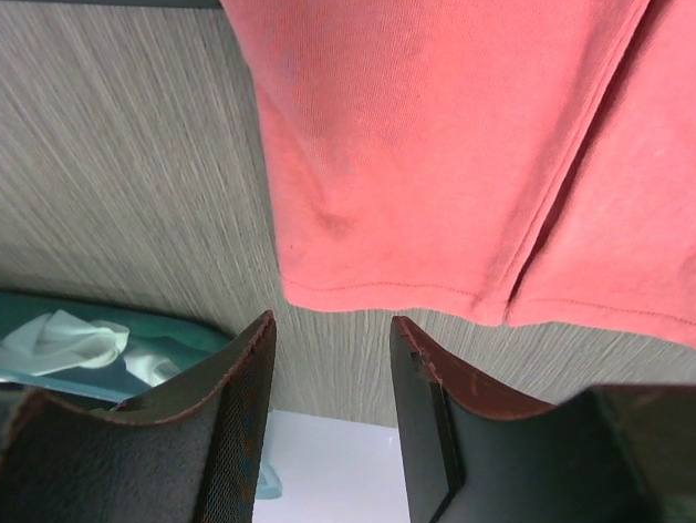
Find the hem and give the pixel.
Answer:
(390, 294)

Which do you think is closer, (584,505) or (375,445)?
(584,505)

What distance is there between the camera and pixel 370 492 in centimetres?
41.9

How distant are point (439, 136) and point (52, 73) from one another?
15.6 cm

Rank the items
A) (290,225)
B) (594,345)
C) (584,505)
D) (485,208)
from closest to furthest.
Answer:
(584,505)
(485,208)
(290,225)
(594,345)

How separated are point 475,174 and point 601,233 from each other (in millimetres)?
61

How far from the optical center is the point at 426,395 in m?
0.086

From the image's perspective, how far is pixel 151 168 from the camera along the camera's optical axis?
0.674ft

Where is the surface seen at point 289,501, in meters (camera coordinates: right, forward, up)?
(-0.057, 0.419, -0.234)

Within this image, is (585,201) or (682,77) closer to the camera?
(682,77)

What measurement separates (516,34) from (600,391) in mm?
127

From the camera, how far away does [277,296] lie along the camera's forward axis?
278 mm

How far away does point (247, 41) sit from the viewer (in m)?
0.146

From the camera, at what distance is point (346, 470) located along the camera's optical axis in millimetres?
429

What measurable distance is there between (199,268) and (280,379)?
0.161 meters

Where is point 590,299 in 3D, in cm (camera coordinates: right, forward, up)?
(12.1, 21.6, -1.9)

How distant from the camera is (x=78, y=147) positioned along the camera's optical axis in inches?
7.95

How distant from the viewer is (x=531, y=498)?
0.049 metres
